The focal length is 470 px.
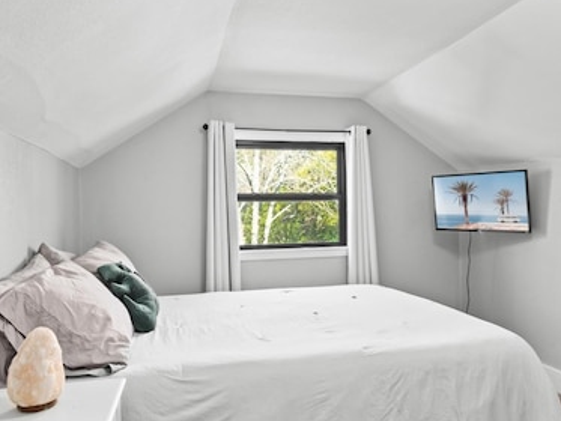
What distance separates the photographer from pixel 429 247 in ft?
14.1

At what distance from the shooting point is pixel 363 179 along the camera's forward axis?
4078 mm

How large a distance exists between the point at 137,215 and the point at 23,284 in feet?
7.01

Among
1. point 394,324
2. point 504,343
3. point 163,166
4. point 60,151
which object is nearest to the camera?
point 504,343

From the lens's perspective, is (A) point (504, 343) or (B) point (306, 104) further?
(B) point (306, 104)

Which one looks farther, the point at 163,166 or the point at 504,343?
the point at 163,166

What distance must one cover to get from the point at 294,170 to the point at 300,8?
191 cm

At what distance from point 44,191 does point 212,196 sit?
139 cm

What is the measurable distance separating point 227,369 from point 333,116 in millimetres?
2900

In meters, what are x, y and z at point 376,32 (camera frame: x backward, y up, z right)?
(-2.80, 1.05, 0.58)

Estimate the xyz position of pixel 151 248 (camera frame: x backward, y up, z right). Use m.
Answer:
(-3.82, -0.31, -1.03)

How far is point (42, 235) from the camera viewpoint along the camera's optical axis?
8.51 feet

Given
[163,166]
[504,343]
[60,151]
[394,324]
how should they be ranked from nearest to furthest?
[504,343] → [394,324] → [60,151] → [163,166]

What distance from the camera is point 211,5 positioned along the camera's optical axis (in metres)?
2.25

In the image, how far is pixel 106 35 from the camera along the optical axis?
1.80 metres

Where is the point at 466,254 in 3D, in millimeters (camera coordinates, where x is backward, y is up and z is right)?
(-4273, -414, 1734)

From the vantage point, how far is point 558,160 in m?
3.23

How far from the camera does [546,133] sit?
10.0 ft

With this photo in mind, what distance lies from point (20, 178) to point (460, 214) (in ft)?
10.2

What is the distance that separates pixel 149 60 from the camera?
7.85 ft

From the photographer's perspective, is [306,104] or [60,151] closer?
[60,151]

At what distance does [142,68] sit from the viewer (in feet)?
7.94

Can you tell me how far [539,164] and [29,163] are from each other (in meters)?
3.32
